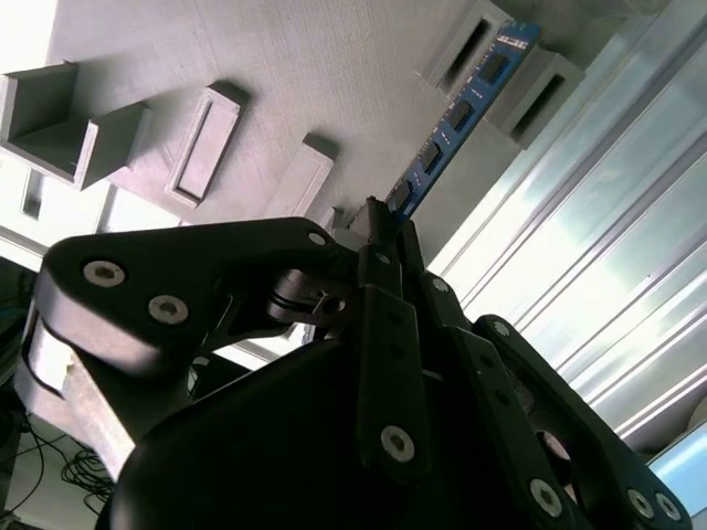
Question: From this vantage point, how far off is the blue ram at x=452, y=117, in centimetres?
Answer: 14.8 centimeters

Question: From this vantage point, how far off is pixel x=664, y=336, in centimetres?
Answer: 25.9 centimeters

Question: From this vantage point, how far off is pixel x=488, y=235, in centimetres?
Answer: 23.3 centimeters

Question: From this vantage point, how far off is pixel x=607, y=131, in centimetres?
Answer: 20.3 centimeters

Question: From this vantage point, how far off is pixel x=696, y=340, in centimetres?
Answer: 25.9 centimeters

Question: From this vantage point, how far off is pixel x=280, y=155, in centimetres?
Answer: 21.0 centimeters

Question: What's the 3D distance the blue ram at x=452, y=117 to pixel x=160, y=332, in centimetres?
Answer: 11.8 centimeters

